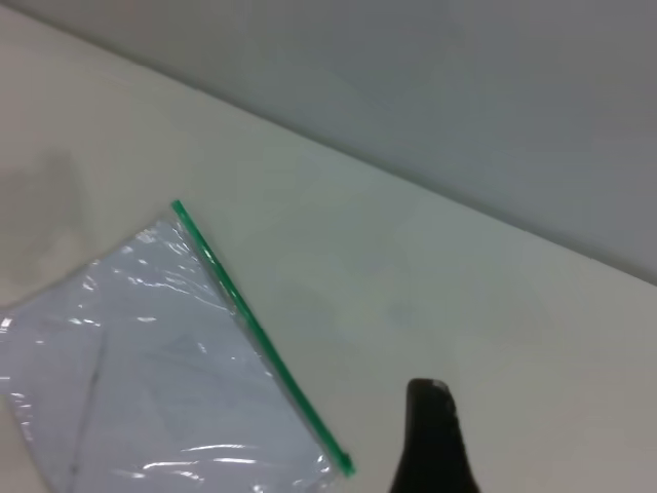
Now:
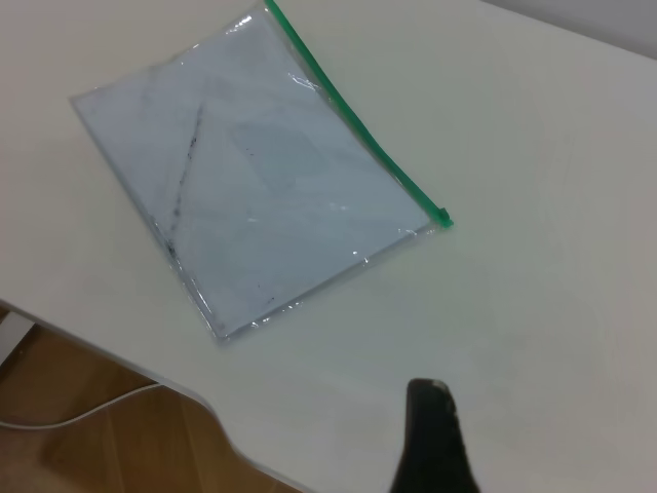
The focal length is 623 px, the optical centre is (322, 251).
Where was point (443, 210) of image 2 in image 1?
[347, 455]
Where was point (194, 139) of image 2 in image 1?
[96, 374]
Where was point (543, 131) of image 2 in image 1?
[449, 350]
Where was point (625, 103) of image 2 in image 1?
[532, 311]
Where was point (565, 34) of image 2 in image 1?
[478, 226]
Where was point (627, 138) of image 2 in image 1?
[531, 355]
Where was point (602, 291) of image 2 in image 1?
out of view
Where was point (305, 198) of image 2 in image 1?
[207, 445]
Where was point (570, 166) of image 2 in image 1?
[473, 393]
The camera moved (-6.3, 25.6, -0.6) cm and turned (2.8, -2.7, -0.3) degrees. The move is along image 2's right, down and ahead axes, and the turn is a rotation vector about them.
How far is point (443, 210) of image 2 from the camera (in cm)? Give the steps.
In image 1: (347, 455)
Lens distortion: small
Without the rotation = (347, 455) rotated by (-2.8, 2.7, 0.3) degrees = (376, 490)
Shift in y = 490 - 210 = 280 px
Pixels from centre = 490 - 251 = 239 px
Depth = (focal length · move down - pixels from centre · move ahead) / shift = (623 · 25.6 - 239 · (-0.6)) / 280 = (15948.8 - (-143.4)) / 280 = 16092.2 / 280 = 57.5 cm
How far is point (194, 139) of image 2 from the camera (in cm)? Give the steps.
In image 1: (96, 374)
Lens distortion: small
Without the rotation = (96, 374) rotated by (-2.8, 2.7, 0.3) degrees = (126, 403)
Shift in y = 403 - 139 = 264 px
Pixels from centre = 403 - 251 = 152 px
Depth = (focal length · move down - pixels from centre · move ahead) / shift = (623 · 25.6 - 152 · (-0.6)) / 264 = (15948.8 - (-91.2)) / 264 = 16040 / 264 = 60.8 cm
